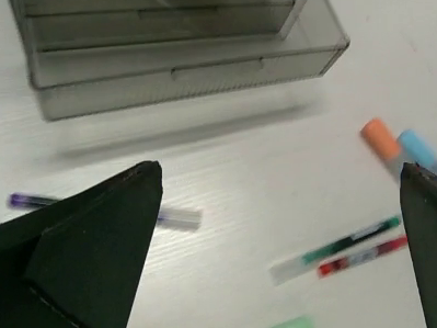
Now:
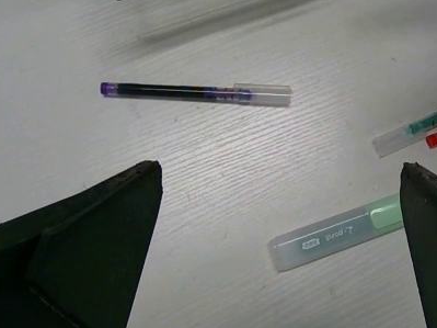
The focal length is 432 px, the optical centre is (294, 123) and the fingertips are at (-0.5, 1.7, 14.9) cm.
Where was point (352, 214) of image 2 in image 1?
out of view
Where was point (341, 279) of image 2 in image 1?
out of view
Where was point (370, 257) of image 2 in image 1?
out of view
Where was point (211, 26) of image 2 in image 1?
[131, 148]
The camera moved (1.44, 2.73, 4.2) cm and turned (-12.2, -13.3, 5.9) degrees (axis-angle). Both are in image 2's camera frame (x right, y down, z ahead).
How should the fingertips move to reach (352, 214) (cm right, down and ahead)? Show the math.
Same point in image 1: out of view, so can't triangulate
Estimated depth ≈ 30.9 cm
Right of the camera = (x - centre x) * depth / focal length = (352 - 294) * 30.9 / 432 = 4.1 cm
Down from the camera = (y - centre y) * depth / focal length = (214 - 123) * 30.9 / 432 = 6.5 cm
From the fingertips = (right, down, depth) - fingertips = (4.1, 6.5, 30.9) - (-0.5, 1.7, 14.9) = (4.6, 4.8, 16.0) cm
If I closed now, would that point be between the fingertips? no
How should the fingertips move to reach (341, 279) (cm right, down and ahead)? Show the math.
Same point in image 1: out of view, so can't triangulate
Estimated depth ≈ 30.6 cm
Right of the camera = (x - centre x) * depth / focal length = (341 - 294) * 30.6 / 432 = 3.3 cm
Down from the camera = (y - centre y) * depth / focal length = (279 - 123) * 30.6 / 432 = 11.1 cm
From the fingertips = (right, down, depth) - fingertips = (3.3, 11.1, 30.6) - (-0.5, 1.7, 14.9) = (3.8, 9.4, 15.7) cm
If I closed now, would that point be between the fingertips? no
